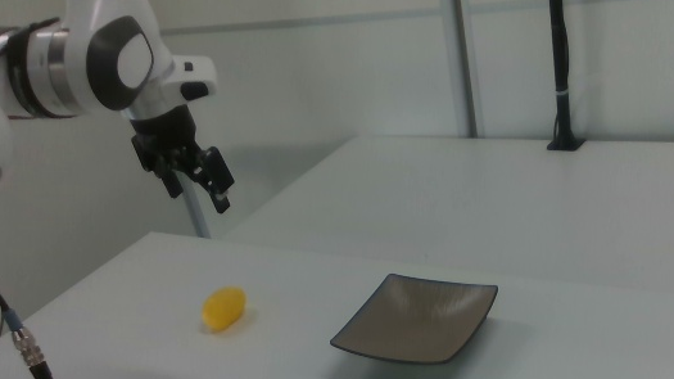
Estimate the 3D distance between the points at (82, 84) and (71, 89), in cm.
1.7
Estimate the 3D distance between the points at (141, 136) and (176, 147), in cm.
4.5
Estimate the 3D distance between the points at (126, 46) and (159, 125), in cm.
14.9
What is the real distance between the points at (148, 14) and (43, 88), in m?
0.157
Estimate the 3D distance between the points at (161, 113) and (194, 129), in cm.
6.8
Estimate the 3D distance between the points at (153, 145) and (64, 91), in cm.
17.7
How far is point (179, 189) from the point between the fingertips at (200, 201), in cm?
4.5
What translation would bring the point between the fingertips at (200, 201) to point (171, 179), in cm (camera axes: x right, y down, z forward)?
-4.3, -3.1, -0.1
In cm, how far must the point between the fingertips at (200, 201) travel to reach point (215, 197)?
5.7
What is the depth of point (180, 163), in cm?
105.0
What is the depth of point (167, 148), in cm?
101.8
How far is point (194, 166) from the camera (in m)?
1.056
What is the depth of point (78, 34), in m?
0.835
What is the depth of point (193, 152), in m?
1.042
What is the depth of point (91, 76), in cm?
83.1
